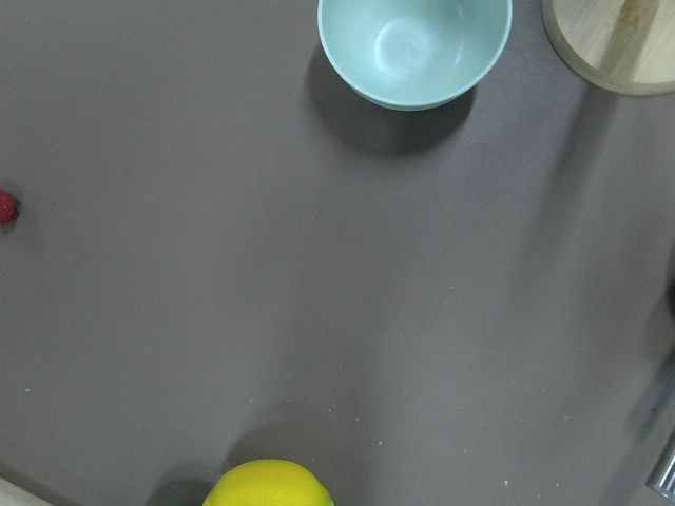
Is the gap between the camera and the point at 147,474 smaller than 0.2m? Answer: No
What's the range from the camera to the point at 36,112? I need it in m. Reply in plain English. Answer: The camera is 0.423m from the point at 36,112.
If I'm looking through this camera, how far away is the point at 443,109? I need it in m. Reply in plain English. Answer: Looks like 0.391m.
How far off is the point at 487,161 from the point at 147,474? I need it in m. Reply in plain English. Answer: 0.371m
